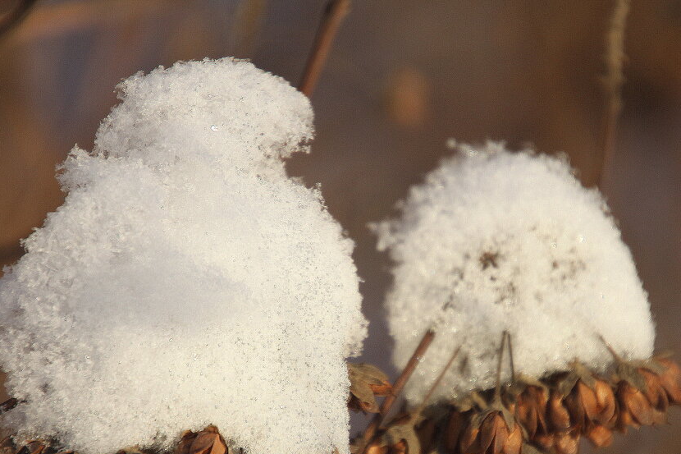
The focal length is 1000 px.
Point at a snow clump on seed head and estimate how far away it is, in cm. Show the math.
Location: (184, 283)
Edge pixels: (152, 448), (229, 59)
Size in pixels = sqrt((229 - 152)**2 + (448 - 59)**2) = 397 px
True size ~ 4.4 cm
Distance from the camera = focal length * true size / size in pixels = 1000 * 4.4 / 397 = 11.1 cm
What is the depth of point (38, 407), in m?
0.106
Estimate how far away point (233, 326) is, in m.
0.110
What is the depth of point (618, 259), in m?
0.140
